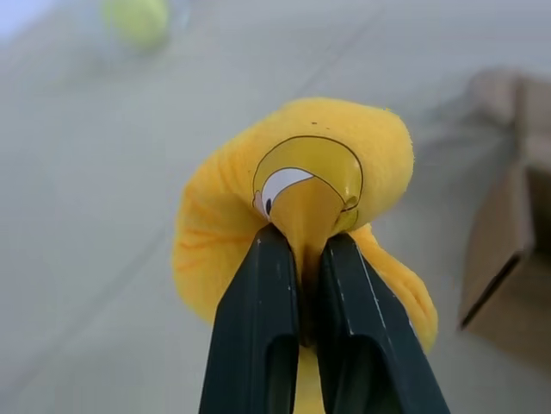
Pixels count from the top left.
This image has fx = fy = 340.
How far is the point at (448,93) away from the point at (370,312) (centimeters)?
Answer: They're about 28.3 centimeters apart.
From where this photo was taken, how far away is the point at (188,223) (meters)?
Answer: It's 0.114 meters away.
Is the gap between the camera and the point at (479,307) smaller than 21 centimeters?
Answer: Yes.
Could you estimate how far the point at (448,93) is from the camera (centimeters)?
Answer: The point at (448,93) sits about 28.3 centimeters away.
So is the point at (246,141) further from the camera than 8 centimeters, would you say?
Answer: Yes.
